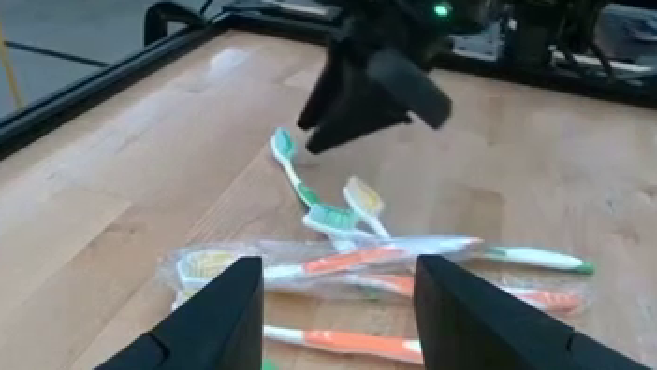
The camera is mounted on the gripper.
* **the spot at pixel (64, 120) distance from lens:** 19.0 inches
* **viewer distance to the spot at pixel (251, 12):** 30.8 inches
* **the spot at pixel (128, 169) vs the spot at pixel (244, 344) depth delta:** 13.8 inches
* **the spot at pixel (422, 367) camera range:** 11.9 inches
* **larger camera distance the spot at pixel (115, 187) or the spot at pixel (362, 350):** the spot at pixel (115, 187)
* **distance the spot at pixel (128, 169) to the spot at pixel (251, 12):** 16.3 inches
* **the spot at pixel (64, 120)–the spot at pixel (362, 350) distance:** 12.8 inches
